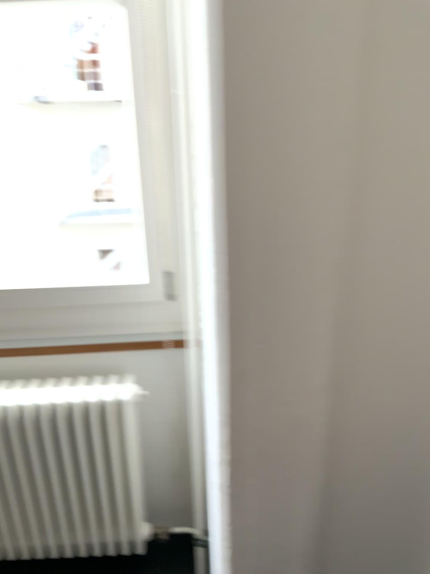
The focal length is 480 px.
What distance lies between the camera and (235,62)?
716mm

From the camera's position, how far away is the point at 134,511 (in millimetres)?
1540

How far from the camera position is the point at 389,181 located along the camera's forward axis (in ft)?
2.67

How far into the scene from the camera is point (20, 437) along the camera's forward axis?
1.39 meters

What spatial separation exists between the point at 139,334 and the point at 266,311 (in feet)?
2.32

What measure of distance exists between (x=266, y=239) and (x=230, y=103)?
8.9 inches

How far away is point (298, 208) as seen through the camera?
0.80 metres

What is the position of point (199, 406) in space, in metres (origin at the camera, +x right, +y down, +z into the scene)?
(-0.05, 0.38, 1.47)

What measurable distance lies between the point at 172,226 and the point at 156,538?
1123mm

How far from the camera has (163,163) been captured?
1.30 metres

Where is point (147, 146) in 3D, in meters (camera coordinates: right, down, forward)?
(-0.18, -0.36, 1.28)

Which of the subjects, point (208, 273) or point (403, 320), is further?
point (208, 273)

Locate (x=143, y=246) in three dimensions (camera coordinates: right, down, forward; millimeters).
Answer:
(-202, -97, 1376)

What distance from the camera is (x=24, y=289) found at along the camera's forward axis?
1.42m

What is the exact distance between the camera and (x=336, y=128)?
754 mm

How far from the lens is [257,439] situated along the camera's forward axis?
3.13ft

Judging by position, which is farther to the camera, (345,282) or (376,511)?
(376,511)

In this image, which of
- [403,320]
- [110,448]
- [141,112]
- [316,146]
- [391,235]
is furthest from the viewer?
[110,448]

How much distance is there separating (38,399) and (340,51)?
1164 mm

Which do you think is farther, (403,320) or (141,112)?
(141,112)

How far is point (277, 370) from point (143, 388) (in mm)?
735

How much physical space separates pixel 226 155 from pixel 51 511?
1289mm

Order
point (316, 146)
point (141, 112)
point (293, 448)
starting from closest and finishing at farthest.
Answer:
1. point (316, 146)
2. point (293, 448)
3. point (141, 112)
